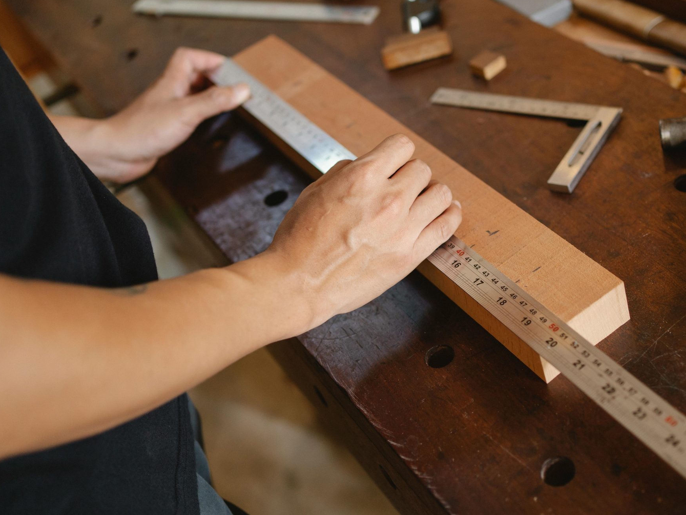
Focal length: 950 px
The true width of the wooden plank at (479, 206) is 0.095 m.
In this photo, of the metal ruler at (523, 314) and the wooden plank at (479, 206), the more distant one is the wooden plank.
